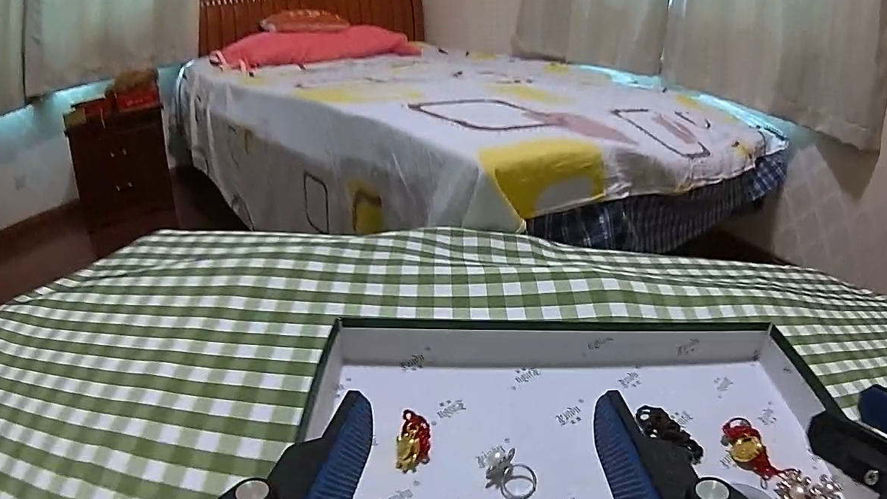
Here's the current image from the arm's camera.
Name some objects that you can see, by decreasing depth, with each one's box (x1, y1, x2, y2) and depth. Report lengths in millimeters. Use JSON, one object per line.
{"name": "red pillow", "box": [259, 9, 350, 32], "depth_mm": 1786}
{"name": "red pillow", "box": [211, 26, 421, 68], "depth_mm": 1631}
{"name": "brown wooden nightstand", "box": [66, 105, 176, 232], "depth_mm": 1477}
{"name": "red and gold pendant", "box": [722, 418, 790, 482], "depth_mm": 247}
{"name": "red and gold pendant", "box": [396, 410, 431, 472], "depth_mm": 239}

